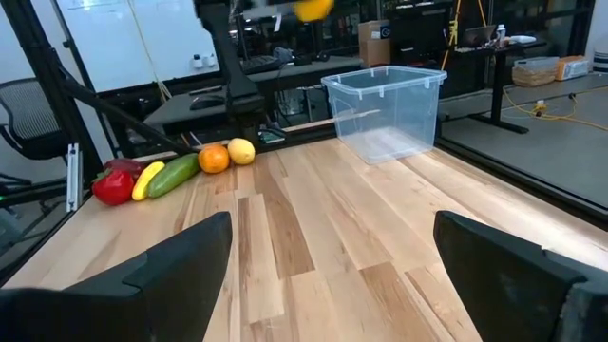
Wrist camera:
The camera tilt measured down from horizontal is 23 deg.
